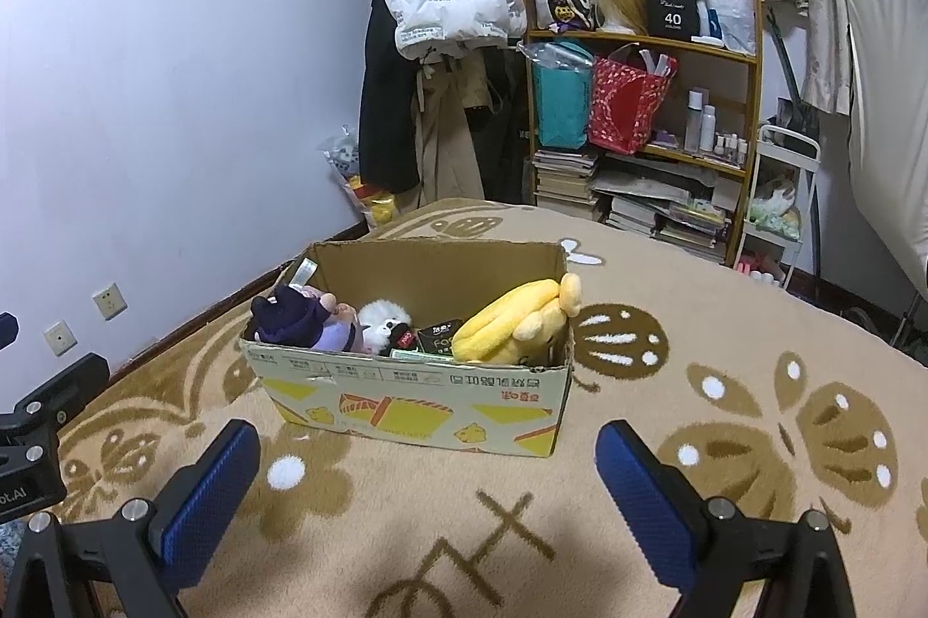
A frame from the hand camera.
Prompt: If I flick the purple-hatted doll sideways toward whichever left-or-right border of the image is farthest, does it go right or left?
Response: right

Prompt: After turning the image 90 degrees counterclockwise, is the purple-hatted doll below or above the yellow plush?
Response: below

